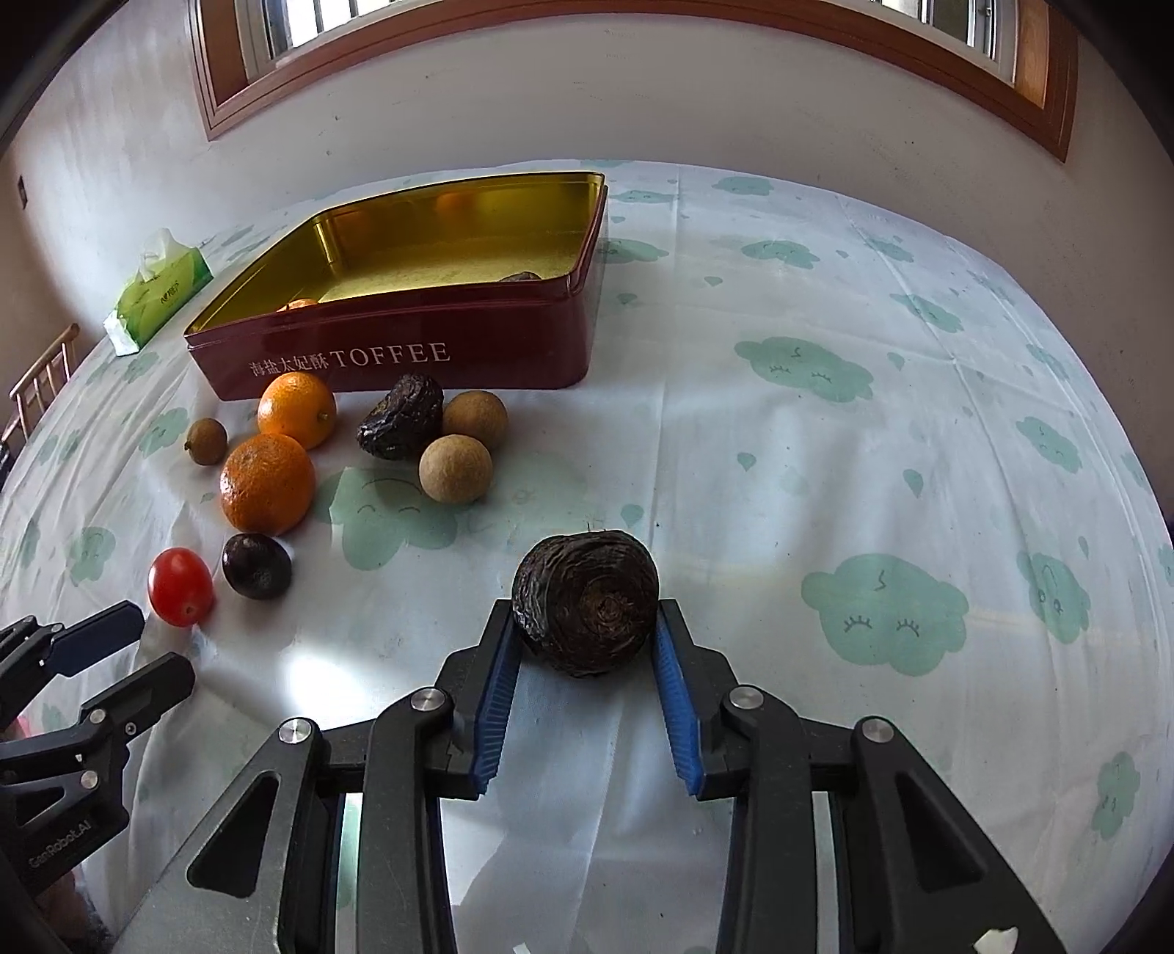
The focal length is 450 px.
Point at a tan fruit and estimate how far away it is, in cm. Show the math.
Position in the image: (454, 465)
Edges: (419, 469), (492, 469)
Size in pixels = 492 − 419 = 73 px
Real size ≈ 2.5 cm
Distance from the camera = focal length × real size ÷ size in pixels = 450 × 2.5 ÷ 73 = 15.4 cm
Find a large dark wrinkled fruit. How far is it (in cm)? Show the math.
Position in the image: (585, 591)
Edges: (514, 612), (658, 595)
Size in pixels = √((658 − 514)² + (612 − 595)²) = 145 px
Real size ≈ 3.7 cm
Distance from the camera = focal length × real size ÷ size in pixels = 450 × 3.7 ÷ 145 = 11.5 cm
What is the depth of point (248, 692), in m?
0.114
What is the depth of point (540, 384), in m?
0.188
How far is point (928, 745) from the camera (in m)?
0.096
